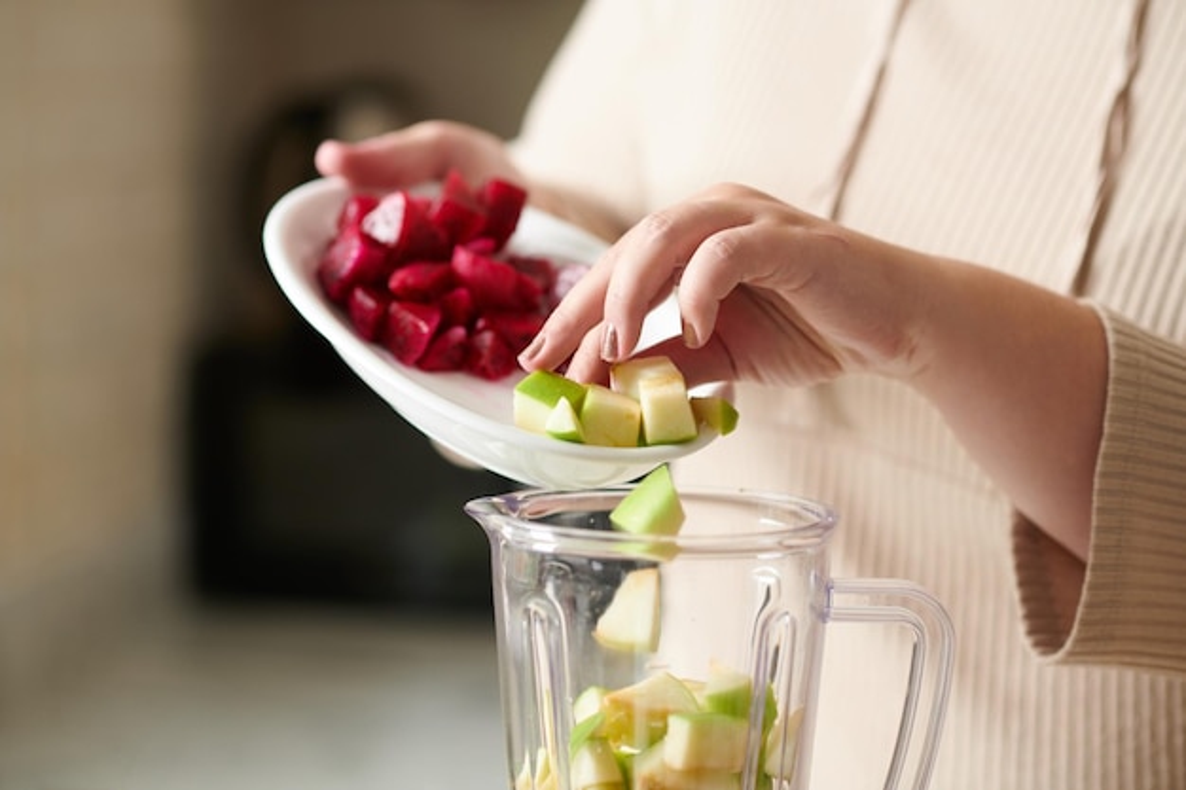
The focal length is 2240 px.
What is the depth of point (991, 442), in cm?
85.4
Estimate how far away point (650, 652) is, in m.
0.713
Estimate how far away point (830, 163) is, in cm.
102.9
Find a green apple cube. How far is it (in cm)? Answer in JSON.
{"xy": [645, 711], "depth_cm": 70.9}
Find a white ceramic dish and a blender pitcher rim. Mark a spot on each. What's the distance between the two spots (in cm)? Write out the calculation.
White ceramic dish: pixel (453, 395), depth: about 84.2 cm
Blender pitcher rim: pixel (741, 540), depth: about 69.6 cm
Offset across the image: about 10.8 cm
Depth offset = 84.2 - 69.6 = 14.6 cm
Total distance = sqrt(offset across the image^2 + depth offset^2) = sqrt(10.8^2 + 14.6^2) = 18.2 cm
